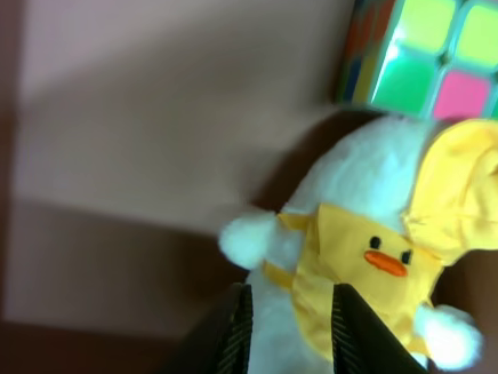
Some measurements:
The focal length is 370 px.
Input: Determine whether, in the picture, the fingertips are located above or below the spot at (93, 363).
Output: above
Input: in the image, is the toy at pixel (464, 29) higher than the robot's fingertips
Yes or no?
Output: yes
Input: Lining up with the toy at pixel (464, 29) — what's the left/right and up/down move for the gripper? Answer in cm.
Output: 5.4 to the right / 6.3 up
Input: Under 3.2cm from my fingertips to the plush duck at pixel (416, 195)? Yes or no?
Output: no
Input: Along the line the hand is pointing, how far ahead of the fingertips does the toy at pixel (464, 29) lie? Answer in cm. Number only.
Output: 4.6
